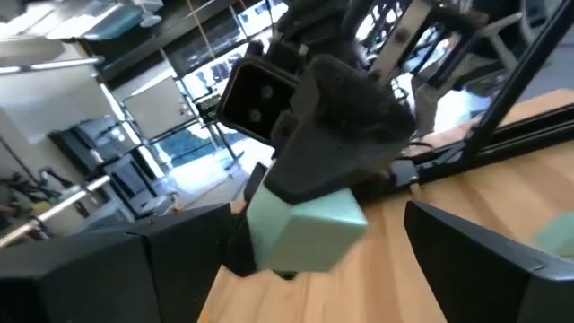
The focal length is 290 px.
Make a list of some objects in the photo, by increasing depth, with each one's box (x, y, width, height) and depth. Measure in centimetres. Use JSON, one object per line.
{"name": "light green object", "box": [247, 185, 121, 87], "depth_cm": 10.5}
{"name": "whiteboard", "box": [125, 77, 69, 62], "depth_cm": 442.2}

